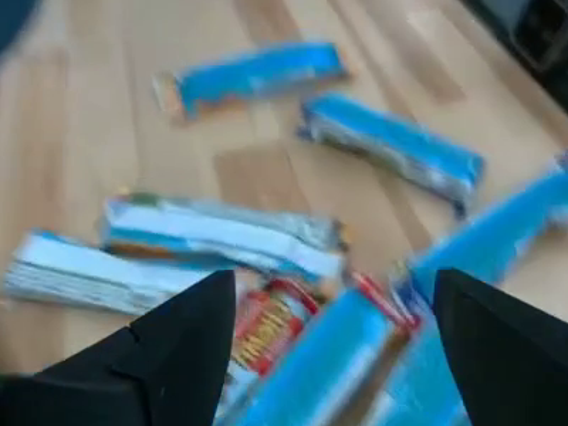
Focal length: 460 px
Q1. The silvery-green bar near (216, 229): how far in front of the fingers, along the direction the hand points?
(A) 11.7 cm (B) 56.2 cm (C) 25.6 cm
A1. A

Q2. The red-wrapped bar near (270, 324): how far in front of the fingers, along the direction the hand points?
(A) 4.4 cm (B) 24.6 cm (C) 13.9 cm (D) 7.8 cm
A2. D

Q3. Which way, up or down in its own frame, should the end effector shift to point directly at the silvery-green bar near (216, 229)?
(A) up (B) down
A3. B

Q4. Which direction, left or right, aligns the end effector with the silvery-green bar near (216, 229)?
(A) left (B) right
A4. A

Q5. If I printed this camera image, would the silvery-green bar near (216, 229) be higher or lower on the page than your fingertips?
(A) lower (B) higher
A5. B

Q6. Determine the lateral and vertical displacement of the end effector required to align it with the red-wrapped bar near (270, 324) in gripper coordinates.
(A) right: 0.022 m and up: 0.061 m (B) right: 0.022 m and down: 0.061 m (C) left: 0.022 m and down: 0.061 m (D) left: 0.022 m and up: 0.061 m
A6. C

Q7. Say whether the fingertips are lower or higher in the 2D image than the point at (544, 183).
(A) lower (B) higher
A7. A

